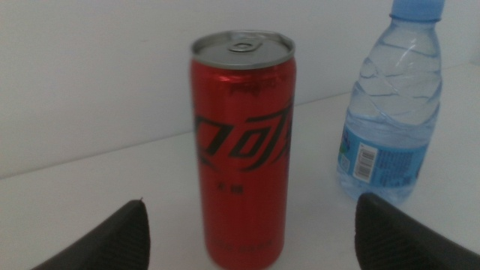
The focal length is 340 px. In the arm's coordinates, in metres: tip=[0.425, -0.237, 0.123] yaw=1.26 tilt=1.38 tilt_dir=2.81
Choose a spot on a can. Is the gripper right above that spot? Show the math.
Can: at (241, 150)
Spot straight below the gripper: below the image
Offset right in the image: about -0.003 m
Offset up in the image: about 0.052 m
Image right, in the arm's axes = (cos(yaw), sin(yaw)) = (cos(1.26), sin(1.26)) = (0.306, 0.952)
Image up, in the arm's axes = (-sin(yaw), cos(yaw)) = (-0.952, 0.306)
Move = offset right * image right + offset up * image up = -0.003 * (0.306, 0.952) + 0.052 * (-0.952, 0.306) = (-0.050, 0.013) m
Target = tip + move = (0.425, -0.237) + (-0.050, 0.013) = (0.375, -0.224) m
Distance to move = sqrt((-0.050)^2 + 0.013^2) = 0.052 m
Lined up (within 0.02 m)? 0.052 >= 0.02, so no
